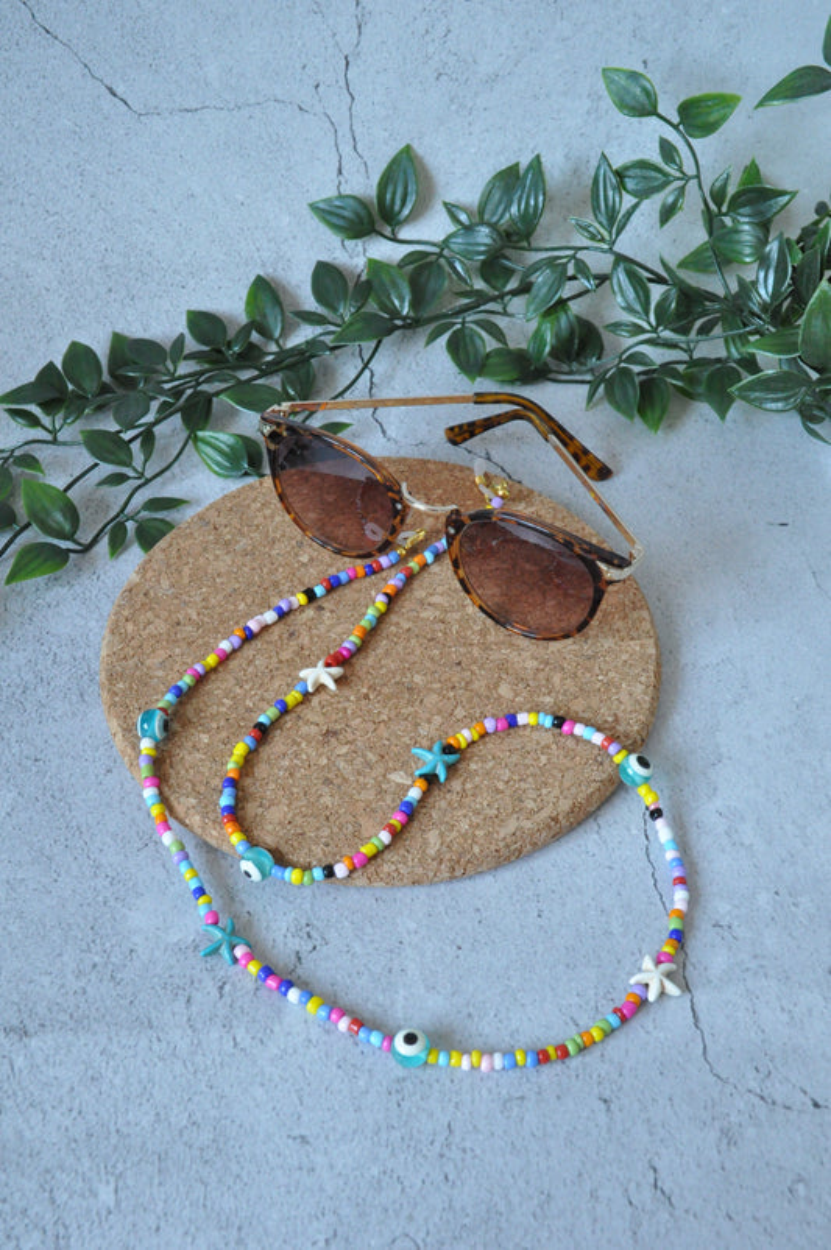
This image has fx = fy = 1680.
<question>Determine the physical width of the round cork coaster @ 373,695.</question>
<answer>19 cm</answer>
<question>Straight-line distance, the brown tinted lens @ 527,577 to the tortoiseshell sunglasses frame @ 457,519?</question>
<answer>3 cm</answer>
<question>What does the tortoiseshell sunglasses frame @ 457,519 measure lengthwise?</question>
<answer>15 cm</answer>
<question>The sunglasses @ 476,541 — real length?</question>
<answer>14 cm</answer>
